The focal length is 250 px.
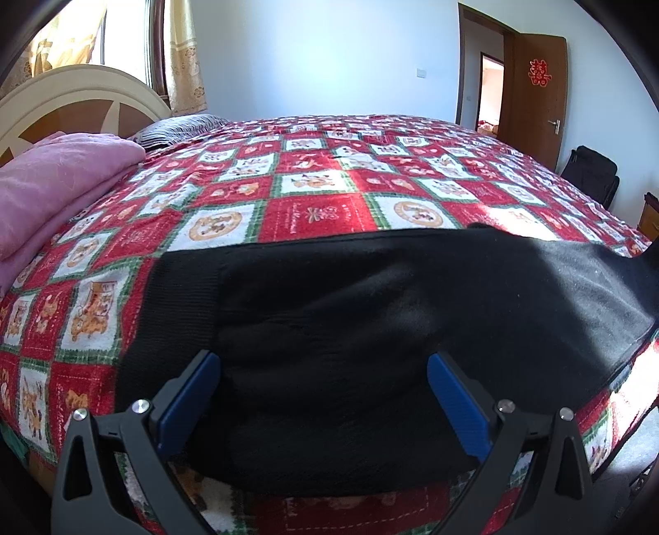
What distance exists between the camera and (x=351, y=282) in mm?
141

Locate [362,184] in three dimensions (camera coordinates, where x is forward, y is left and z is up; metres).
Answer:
(0.281, -0.049, 0.114)

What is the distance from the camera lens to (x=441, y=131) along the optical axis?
812 millimetres

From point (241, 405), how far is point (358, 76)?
8.158ft

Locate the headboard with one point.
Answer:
[82,99]

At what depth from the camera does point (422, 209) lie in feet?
0.777

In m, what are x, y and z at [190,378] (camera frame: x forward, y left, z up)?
(0.081, 0.050, -0.037)

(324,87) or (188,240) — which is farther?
(324,87)

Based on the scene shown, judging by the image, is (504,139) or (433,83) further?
(504,139)

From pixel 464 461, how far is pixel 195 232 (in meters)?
0.257

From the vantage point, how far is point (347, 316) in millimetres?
128

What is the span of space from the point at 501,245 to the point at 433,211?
3.53 inches

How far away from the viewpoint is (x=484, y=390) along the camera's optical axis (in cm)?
6.9

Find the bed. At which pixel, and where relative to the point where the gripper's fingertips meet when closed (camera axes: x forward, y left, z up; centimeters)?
(321, 213), offset (9.2, 0.0, 9.6)

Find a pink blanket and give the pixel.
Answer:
(53, 184)

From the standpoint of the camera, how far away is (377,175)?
0.319 metres

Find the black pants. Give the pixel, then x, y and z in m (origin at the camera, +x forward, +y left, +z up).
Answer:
(370, 329), at (0.125, -0.025, -0.025)

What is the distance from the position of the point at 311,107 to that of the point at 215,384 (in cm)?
238.0

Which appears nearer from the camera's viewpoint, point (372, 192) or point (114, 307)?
point (114, 307)

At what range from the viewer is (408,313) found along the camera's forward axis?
0.431 feet

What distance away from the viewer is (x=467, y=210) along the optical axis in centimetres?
25.5
